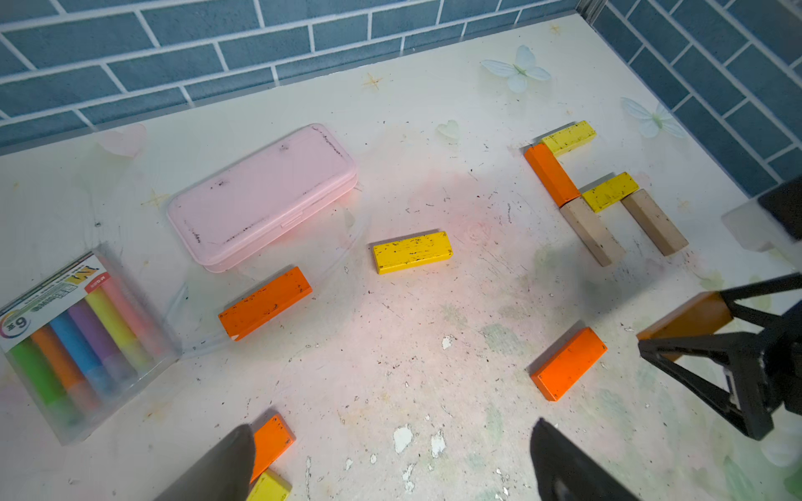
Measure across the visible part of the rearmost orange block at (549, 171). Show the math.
Actual size ≈ 8.7 cm
Endpoints: (532, 146), (570, 201)
Apparent size = √((570 - 532)² + (201 - 146)²) = 67 px
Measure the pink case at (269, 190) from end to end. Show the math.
Actual size ≈ 19.4 cm
Endpoints: (184, 244), (342, 146)
Apparent size = √((342 - 184)² + (244 - 146)²) = 186 px
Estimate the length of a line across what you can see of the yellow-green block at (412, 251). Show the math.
Actual size ≈ 8.8 cm
Endpoints: (375, 260), (450, 244)
Apparent size = √((450 - 375)² + (260 - 244)²) = 77 px
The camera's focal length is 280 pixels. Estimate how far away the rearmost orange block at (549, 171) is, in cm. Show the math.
Depth = focal length × actual size / apparent size = 280 × 8.7 / 67 = 36.4 cm
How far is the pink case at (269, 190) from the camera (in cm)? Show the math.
Depth = focal length × actual size / apparent size = 280 × 19.4 / 186 = 29.2 cm
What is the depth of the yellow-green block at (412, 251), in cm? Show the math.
Depth = focal length × actual size / apparent size = 280 × 8.8 / 77 = 32.0 cm
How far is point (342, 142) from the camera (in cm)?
37.8
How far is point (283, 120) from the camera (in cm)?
38.0
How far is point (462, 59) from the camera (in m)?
0.459
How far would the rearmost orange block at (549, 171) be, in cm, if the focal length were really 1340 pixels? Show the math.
Depth = focal length × actual size / apparent size = 1340 × 8.7 / 67 = 174.0 cm
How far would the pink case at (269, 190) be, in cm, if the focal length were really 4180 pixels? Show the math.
Depth = focal length × actual size / apparent size = 4180 × 19.4 / 186 = 436.0 cm
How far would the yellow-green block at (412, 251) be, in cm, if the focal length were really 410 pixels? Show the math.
Depth = focal length × actual size / apparent size = 410 × 8.8 / 77 = 46.9 cm
